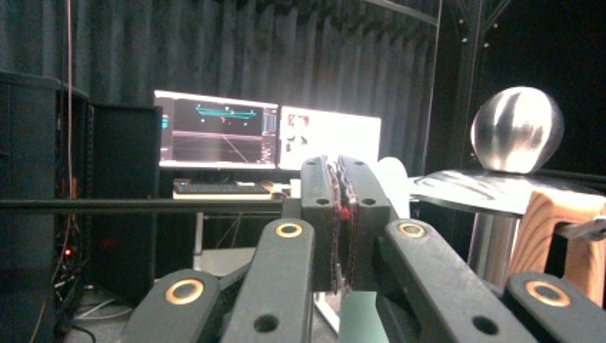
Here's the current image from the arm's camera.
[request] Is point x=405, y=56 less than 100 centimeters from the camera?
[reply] nope
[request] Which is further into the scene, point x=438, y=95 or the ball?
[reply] point x=438, y=95
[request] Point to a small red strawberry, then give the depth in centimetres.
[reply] not found
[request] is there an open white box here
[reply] nope
